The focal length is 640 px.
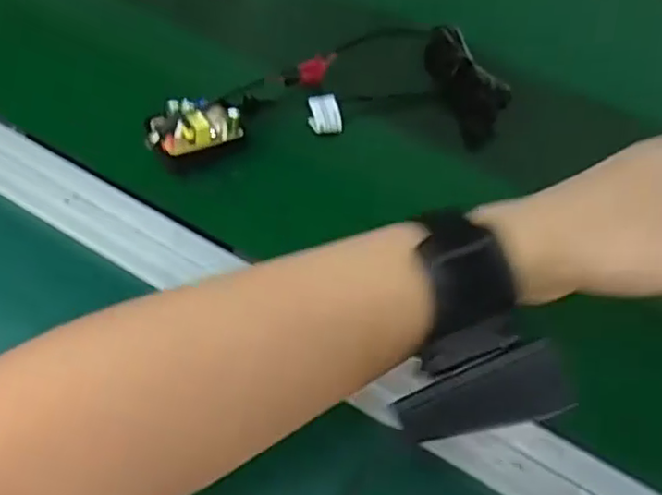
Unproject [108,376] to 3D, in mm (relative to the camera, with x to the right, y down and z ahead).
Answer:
(-71, 41, 205)

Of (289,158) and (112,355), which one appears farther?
(289,158)

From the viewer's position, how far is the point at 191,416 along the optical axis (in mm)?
229

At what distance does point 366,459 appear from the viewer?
332mm

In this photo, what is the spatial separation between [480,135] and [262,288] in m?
0.268

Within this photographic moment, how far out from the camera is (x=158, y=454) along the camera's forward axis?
224 mm

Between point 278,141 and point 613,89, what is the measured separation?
1.177 feet

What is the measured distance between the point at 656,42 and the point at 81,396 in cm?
58.6

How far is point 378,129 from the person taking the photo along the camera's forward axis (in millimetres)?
448

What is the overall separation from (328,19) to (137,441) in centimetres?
76.6

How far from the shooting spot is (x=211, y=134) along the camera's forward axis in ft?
1.348

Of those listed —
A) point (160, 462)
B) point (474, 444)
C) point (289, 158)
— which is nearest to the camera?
point (160, 462)

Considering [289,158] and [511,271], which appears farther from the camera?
[289,158]

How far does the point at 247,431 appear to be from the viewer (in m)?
0.244

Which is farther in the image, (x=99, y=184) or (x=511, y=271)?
(x=99, y=184)

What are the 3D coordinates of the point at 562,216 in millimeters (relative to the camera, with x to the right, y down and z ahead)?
(90, -12, 249)

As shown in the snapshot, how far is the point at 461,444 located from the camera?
330 mm

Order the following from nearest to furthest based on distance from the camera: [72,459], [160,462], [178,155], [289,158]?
[72,459]
[160,462]
[178,155]
[289,158]

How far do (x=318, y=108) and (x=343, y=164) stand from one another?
43 mm

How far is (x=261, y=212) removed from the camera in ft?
1.498

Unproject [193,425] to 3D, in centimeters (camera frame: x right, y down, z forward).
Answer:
(-4.9, 6.4, 23.1)

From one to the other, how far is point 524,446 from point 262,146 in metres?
0.256

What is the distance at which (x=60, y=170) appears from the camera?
1.380 ft
